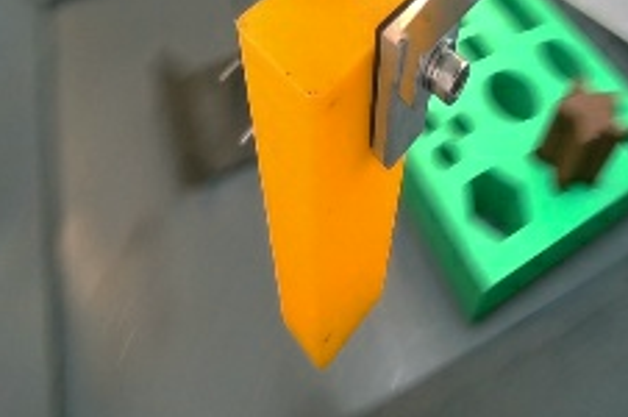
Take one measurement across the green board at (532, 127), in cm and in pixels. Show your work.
Actual span ≈ 23.9 cm
Opposite edges: (422, 232), (604, 60)
Apparent span = √((604 - 422)² + (232 - 60)²) = 250 px
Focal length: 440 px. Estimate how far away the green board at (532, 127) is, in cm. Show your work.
Distance = focal length · actual span / apparent span = 440 · 23.9 / 250 = 42.1 cm
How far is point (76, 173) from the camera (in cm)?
42.7
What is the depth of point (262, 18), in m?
0.124
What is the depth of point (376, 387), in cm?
33.7
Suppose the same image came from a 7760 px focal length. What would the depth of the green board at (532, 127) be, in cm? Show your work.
Distance = focal length · actual span / apparent span = 7760 · 23.9 / 250 = 741.9 cm
